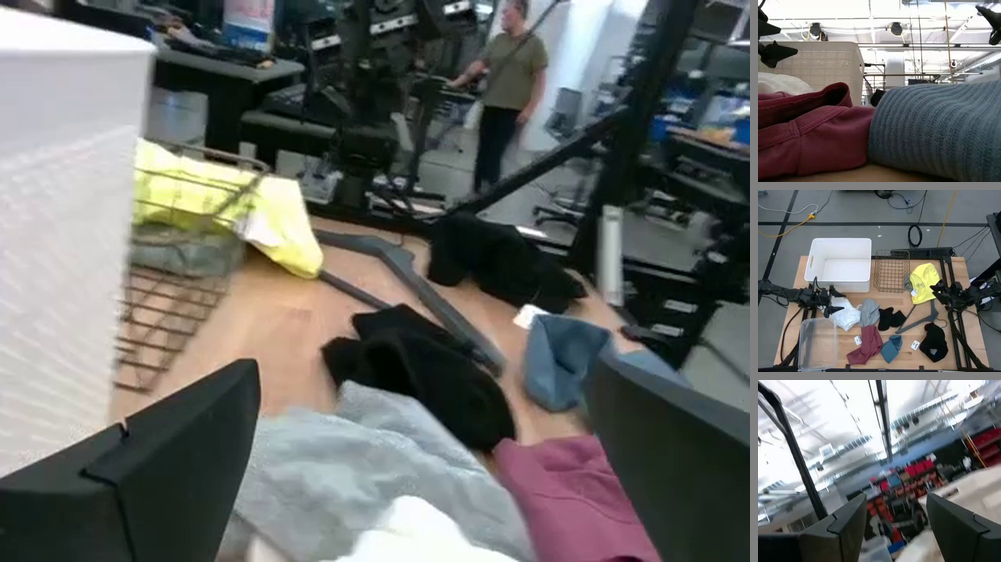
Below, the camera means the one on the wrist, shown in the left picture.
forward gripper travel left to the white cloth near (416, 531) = 8.9 cm
